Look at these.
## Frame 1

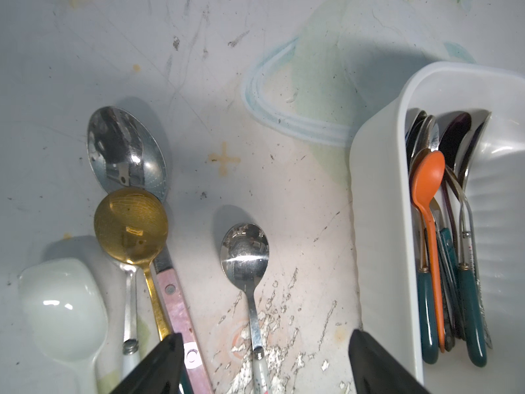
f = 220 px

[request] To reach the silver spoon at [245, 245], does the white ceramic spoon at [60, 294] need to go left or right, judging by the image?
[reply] Right.
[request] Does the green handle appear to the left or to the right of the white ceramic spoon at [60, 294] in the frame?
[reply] Right.
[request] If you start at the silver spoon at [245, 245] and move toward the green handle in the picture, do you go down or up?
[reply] Down.
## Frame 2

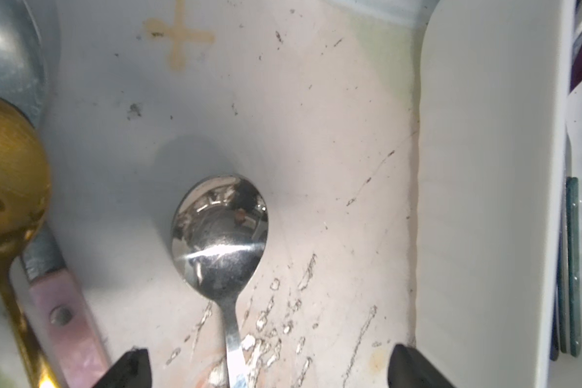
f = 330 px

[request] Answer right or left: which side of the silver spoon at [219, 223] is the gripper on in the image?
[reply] Right.
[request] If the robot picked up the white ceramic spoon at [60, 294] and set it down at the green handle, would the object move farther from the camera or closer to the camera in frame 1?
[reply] Farther.
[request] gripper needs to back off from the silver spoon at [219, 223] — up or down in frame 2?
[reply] Down.
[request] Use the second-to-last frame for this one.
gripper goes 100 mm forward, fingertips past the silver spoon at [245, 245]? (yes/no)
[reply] Yes.
